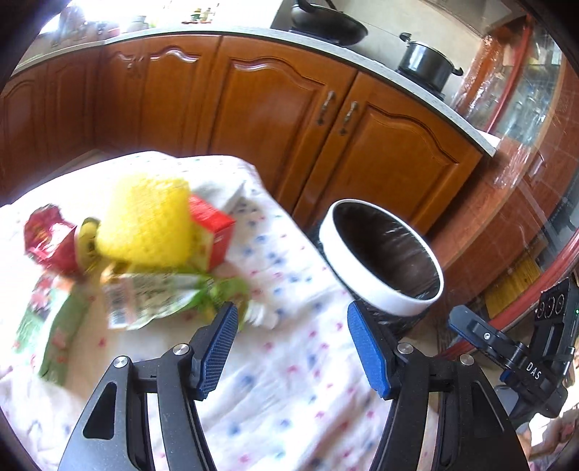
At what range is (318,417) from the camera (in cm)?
13.4

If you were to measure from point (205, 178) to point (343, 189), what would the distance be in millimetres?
507

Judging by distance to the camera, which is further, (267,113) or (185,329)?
(267,113)

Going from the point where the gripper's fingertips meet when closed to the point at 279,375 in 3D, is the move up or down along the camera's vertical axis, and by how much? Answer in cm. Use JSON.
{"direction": "down", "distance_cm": 6.2}

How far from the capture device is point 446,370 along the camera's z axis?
6.0 centimetres

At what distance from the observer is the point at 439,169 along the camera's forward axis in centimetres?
52.6

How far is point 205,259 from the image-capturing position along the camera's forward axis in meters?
0.180

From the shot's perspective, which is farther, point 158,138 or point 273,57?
point 158,138

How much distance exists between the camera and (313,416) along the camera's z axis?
13.5 cm

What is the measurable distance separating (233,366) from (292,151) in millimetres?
631

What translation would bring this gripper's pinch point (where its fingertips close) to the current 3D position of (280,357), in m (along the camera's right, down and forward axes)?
(-0.010, 0.051, 0.033)

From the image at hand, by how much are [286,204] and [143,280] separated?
66.8 cm

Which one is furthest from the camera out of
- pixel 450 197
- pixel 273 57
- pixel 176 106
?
pixel 176 106

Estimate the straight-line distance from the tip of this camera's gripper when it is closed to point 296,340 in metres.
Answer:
0.064

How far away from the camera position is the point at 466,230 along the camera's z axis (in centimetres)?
59.8

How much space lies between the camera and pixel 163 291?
0.456 ft

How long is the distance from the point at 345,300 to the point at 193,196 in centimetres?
18.1

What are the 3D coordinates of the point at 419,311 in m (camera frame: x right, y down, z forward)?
(0.162, 0.080, 0.249)

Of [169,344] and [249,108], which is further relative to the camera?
[249,108]

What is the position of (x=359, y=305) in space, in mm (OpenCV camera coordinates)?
(33, 28, 106)

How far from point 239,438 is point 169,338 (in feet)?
0.296

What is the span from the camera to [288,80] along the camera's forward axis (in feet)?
1.666

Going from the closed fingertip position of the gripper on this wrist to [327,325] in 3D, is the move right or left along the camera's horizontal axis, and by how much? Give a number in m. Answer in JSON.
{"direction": "right", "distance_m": 0.032}

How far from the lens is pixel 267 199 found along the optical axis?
305 mm

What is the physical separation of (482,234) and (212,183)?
2.514 feet

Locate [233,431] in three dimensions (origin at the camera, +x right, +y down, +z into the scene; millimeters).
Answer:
(-40, 123, 112)

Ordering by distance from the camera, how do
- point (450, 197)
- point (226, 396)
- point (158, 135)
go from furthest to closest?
point (158, 135), point (450, 197), point (226, 396)
